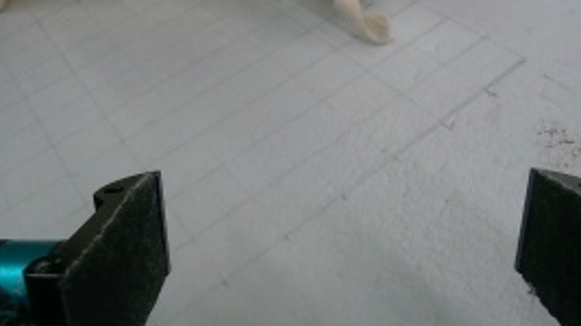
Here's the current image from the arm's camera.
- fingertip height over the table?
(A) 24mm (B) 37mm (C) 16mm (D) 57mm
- (B) 37mm
